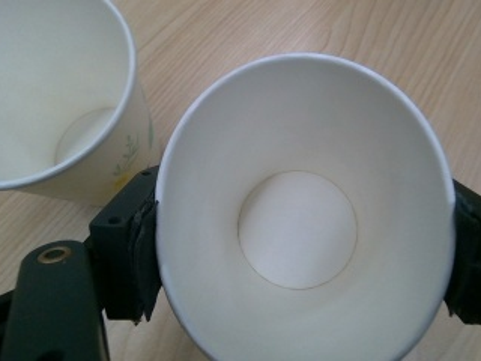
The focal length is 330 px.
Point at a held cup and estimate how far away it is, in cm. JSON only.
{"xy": [304, 218], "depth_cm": 14.2}
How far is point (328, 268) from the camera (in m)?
0.134
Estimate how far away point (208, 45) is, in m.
0.193
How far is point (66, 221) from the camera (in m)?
0.163
